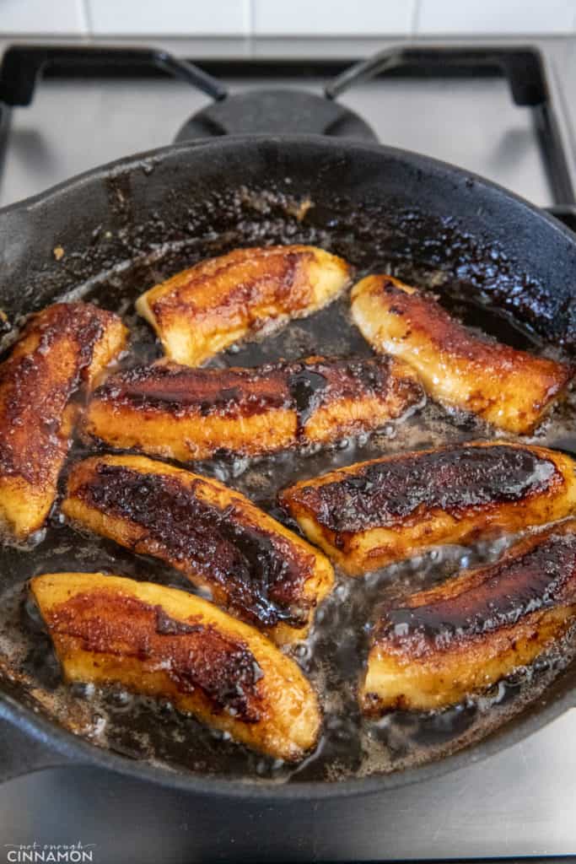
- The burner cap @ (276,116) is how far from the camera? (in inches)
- 26.4 inches.
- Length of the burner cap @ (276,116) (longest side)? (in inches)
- 3.3 inches.
